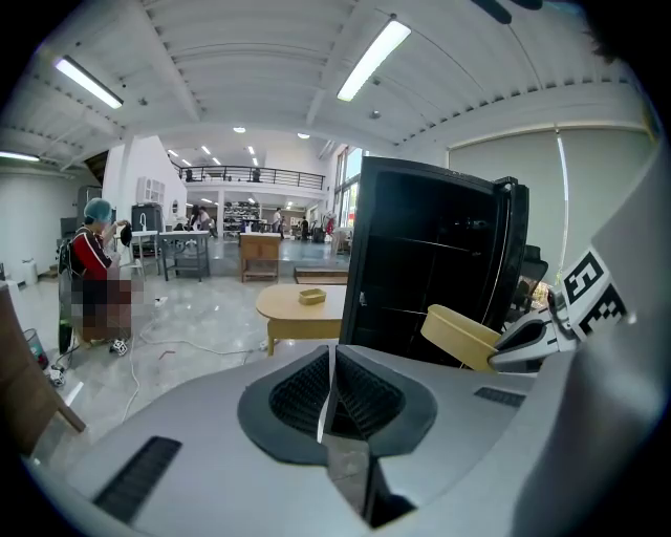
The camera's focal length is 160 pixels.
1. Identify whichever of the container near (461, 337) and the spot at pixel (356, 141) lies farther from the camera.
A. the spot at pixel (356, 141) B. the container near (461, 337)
A. the spot at pixel (356, 141)
